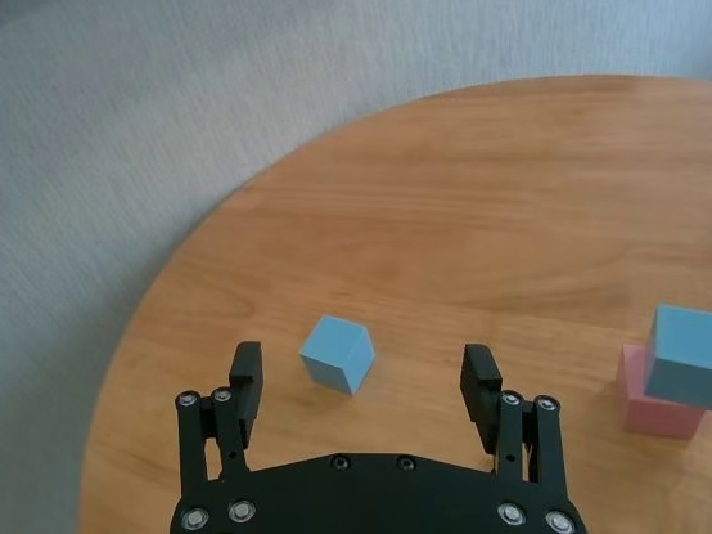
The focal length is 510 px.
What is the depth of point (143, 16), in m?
0.393
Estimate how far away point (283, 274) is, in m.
0.396
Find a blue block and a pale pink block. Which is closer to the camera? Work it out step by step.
Blue block: at (694, 348), depth: about 20.8 cm
Pale pink block: at (647, 414), depth: about 23.3 cm
Comparison: 20.8 < 23.3
Answer: blue block
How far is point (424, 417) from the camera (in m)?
0.280
